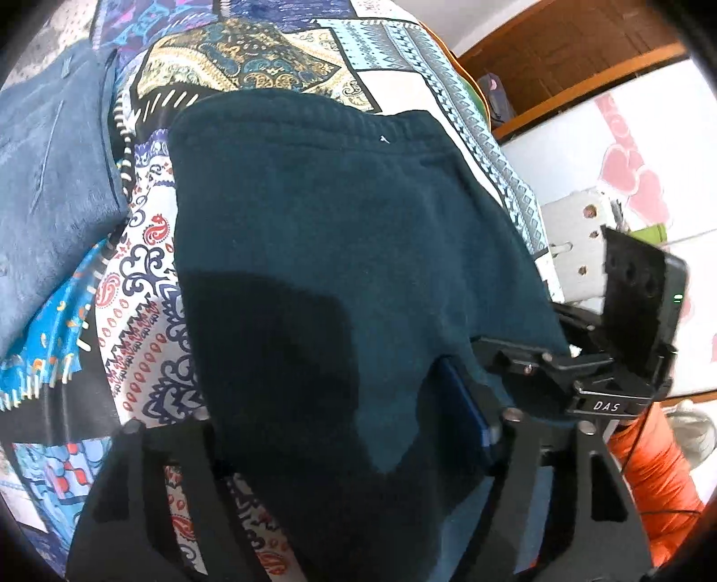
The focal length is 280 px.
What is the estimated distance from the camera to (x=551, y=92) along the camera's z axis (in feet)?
3.520

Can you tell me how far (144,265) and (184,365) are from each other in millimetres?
49

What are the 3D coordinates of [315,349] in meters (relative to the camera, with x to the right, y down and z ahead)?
(-0.016, 0.022, 0.098)

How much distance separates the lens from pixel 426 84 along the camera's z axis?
0.270 metres

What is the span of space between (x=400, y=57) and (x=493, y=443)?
407mm

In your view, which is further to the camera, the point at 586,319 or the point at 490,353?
the point at 586,319

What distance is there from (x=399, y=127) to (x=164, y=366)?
7.26 inches

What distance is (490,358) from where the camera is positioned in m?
0.136

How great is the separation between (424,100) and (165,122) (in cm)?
26.9

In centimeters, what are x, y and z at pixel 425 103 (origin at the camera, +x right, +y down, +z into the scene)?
(7.7, -21.4, 25.9)

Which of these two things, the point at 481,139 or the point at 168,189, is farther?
the point at 481,139

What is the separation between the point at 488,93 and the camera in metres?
1.285

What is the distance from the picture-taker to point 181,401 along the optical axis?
0.088 m

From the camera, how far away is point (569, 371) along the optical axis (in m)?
0.113

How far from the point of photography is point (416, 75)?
10.55 inches

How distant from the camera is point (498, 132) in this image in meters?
1.056

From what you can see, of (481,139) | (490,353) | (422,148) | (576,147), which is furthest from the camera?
(576,147)

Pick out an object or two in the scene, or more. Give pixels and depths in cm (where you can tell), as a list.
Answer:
- patterned bedspread (251,66): 15.8 cm
- folded blue garment (49,179)
